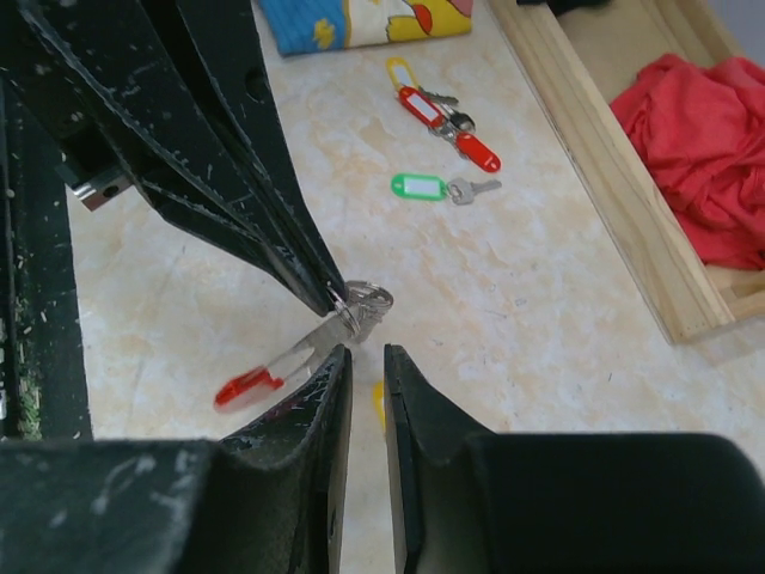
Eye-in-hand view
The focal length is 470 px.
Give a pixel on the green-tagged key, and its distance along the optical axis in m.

(421, 185), 0.395 m

